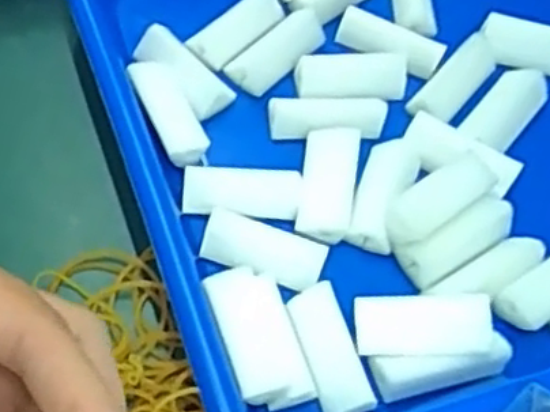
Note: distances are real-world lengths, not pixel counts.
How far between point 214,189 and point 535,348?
13.2cm

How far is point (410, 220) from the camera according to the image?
324 mm

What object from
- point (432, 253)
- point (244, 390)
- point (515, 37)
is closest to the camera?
point (244, 390)

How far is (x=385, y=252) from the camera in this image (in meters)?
0.335

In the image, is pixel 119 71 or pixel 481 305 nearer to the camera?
pixel 481 305

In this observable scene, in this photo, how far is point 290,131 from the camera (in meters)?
0.355

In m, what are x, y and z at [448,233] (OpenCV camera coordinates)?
(0.064, 0.010, 0.330)

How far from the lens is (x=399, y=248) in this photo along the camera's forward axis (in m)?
0.328

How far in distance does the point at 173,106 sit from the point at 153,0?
7.4 cm

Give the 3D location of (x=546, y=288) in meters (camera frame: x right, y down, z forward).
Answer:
(0.098, 0.030, 0.328)

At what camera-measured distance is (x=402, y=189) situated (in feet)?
1.080

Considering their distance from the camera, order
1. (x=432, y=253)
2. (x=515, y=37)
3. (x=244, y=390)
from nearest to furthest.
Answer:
(x=244, y=390)
(x=432, y=253)
(x=515, y=37)

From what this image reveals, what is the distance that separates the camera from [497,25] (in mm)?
387

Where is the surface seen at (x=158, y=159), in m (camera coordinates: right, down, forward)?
(-0.045, -0.018, 0.326)

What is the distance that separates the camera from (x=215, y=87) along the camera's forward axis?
35.2 cm

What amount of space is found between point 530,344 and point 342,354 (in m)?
0.074

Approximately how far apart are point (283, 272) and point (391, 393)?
0.057m

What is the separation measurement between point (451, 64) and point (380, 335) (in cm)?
13.3

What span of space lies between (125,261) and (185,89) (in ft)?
0.253

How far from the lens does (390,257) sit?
33.6 cm

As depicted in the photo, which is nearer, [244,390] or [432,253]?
[244,390]

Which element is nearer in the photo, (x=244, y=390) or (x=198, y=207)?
(x=244, y=390)

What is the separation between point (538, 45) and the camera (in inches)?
15.24
